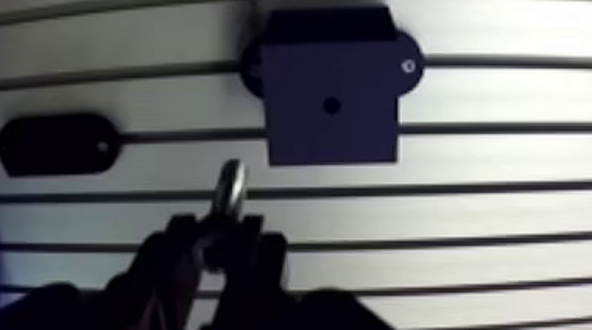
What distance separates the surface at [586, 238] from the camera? 451 mm
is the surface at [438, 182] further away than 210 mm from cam Yes
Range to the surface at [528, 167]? 418 mm
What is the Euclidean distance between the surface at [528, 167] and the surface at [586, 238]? 96 mm
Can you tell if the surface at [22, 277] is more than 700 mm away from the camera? No
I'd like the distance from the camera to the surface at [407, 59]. 372 mm
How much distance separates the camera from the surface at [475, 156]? 417 mm
